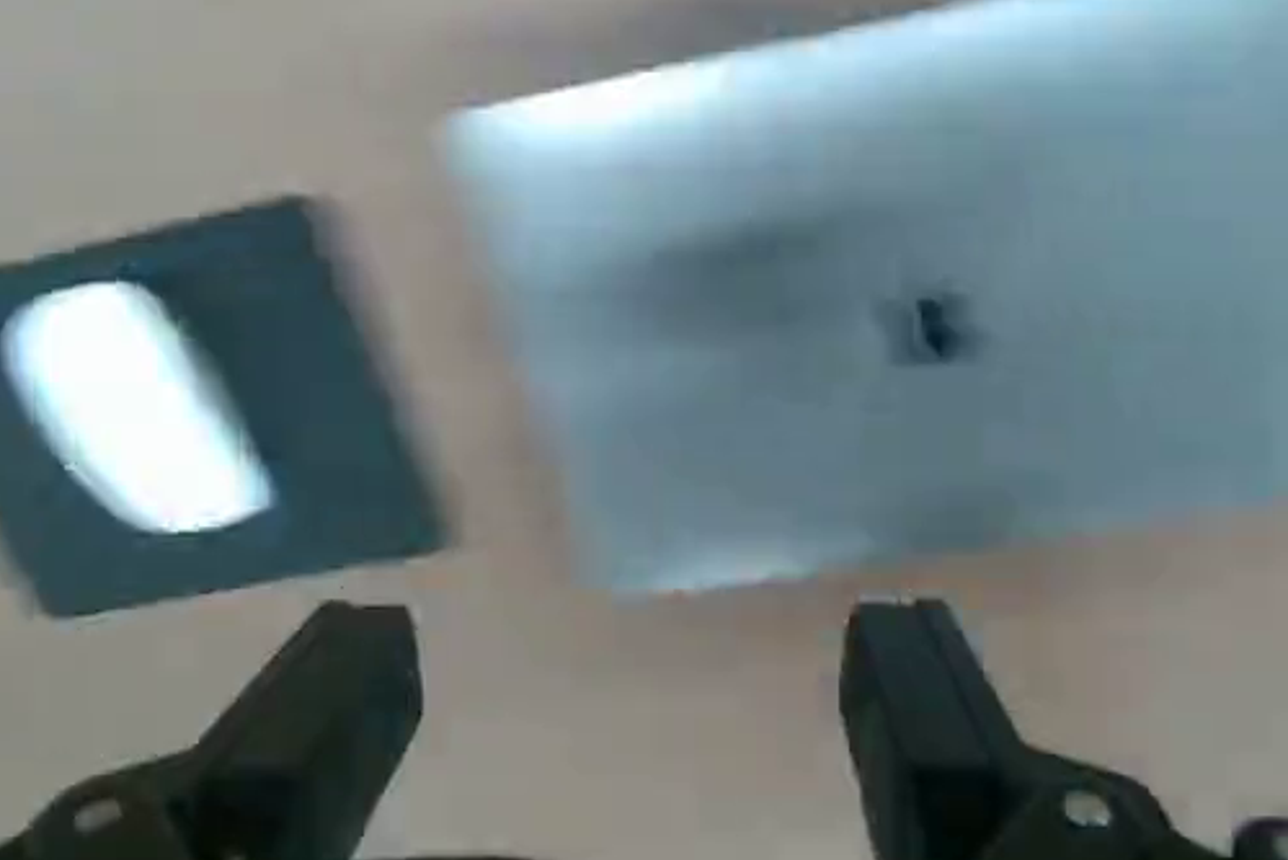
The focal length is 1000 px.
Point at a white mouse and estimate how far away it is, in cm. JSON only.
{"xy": [112, 383], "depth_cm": 40.2}
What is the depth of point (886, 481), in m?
0.40
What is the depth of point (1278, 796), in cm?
45.7
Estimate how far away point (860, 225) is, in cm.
35.6
